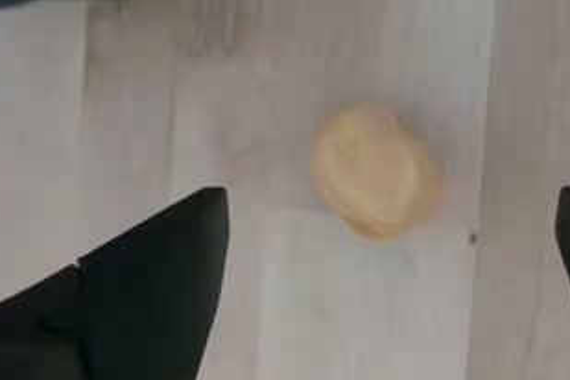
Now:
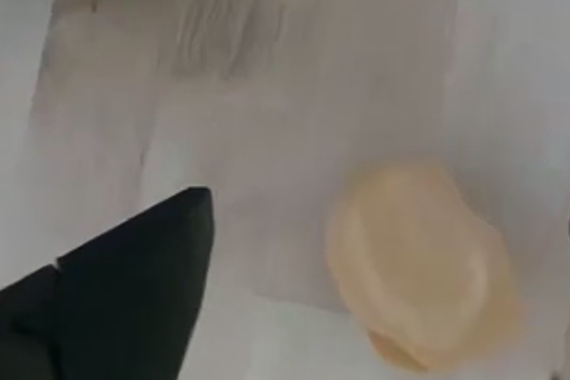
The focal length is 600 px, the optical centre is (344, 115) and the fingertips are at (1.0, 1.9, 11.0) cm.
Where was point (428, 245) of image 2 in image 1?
[376, 157]
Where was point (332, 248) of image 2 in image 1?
[315, 166]
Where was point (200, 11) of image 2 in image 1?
[200, 5]
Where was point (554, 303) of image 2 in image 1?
[467, 187]
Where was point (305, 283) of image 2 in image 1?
[299, 192]
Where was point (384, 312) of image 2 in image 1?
[353, 204]
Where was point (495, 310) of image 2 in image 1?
[426, 194]
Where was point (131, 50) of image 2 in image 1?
[152, 41]
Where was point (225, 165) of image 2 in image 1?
[235, 121]
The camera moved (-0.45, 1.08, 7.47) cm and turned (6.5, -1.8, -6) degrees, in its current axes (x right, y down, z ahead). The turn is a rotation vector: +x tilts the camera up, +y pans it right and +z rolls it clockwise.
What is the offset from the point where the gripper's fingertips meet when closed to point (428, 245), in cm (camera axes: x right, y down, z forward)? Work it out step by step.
In image 1: (376, 157)
Lens distortion: small
With the camera's turn undone = (376, 157) rotated by (-6.5, 1.8, 6) degrees = (387, 230)
Shift in x = 387 - 428 = -41 px
Pixels from centre = 387 - 344 = 43 px
Depth = (focal length * move right - pixels from centre * move ahead) / shift = (600 * (-0.45) - 43 * 7.47) / (-41) = (-270 - 321.21) / (-41) = -591.21 / (-41) = 14.4 cm
Right of the camera = (x - centre x) * depth / focal length = (428 - 344) * 14.4 / 600 = 2.0 cm
Down from the camera = (y - centre y) * depth / focal length = (245 - 115) * 14.4 / 600 = 3.1 cm
Offset = (right, down, depth) - fingertips = (2.0, 3.1, 14.4) - (1.0, 1.9, 11.0) = (1.0, 1.2, 3.4) cm
Would the fingertips close on that exact spot? no
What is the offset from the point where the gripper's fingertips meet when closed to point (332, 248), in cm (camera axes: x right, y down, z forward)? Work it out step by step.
In image 1: (315, 166)
Lens distortion: small
With the camera's turn undone = (315, 166) rotated by (-6.5, 1.8, 6) degrees = (325, 233)
Shift in y = 233 - 248 = -15 px
Pixels from centre = 233 - 115 = 118 px
Depth = (focal length * move down - pixels from centre * move ahead) / shift = (600 * 1.08 - 118 * 7.47) / (-15) = (648 - 881.46) / (-15) = -233.46 / (-15) = 15.6 cm
Right of the camera = (x - centre x) * depth / focal length = (332 - 344) * 15.6 / 600 = -0.3 cm
Down from the camera = (y - centre y) * depth / focal length = (248 - 115) * 15.6 / 600 = 3.5 cm
Offset = (right, down, depth) - fingertips = (-0.3, 3.5, 15.6) - (1.0, 1.9, 11.0) = (-1.3, 1.6, 4.6) cm
Would the fingertips close on that exact spot? no
